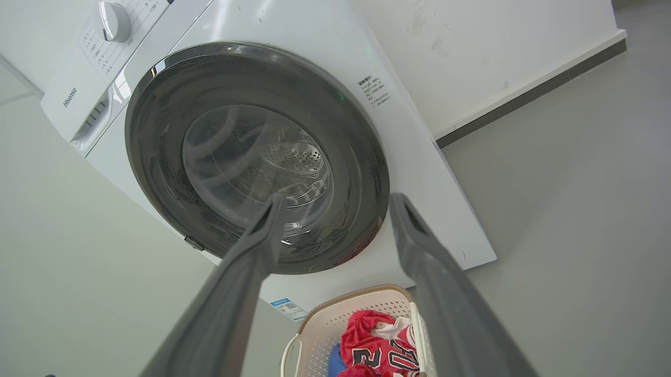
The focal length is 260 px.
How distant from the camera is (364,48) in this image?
0.356 metres

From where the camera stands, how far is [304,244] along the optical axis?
21.91 inches

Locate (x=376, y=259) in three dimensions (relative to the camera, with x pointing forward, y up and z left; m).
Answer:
(0.599, -0.173, -0.099)

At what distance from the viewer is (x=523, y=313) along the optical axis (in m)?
0.489

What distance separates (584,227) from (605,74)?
612mm

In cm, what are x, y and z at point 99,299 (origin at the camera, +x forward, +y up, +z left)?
(97.2, -45.1, 91.2)

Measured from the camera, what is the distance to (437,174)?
0.457 metres

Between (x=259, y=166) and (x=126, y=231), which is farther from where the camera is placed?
(x=126, y=231)

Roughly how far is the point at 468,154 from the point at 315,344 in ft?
2.613

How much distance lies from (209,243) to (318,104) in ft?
1.380

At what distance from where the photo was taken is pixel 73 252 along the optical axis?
3.163ft

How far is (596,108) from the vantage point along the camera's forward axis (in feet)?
2.341

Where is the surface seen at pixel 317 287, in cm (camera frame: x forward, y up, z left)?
(68.7, -27.4, 4.2)

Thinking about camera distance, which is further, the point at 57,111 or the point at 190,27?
the point at 57,111

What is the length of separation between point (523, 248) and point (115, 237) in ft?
4.874

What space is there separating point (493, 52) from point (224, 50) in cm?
88.8

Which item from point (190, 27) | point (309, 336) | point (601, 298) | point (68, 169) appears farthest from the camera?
point (68, 169)

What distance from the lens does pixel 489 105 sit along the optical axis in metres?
0.942

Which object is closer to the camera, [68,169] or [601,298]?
[601,298]

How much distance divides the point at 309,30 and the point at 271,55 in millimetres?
67

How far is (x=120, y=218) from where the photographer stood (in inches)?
45.46

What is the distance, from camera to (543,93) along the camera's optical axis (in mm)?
893

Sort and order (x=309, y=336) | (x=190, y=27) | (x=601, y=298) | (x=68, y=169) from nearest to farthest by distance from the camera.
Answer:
(x=190, y=27) → (x=601, y=298) → (x=309, y=336) → (x=68, y=169)
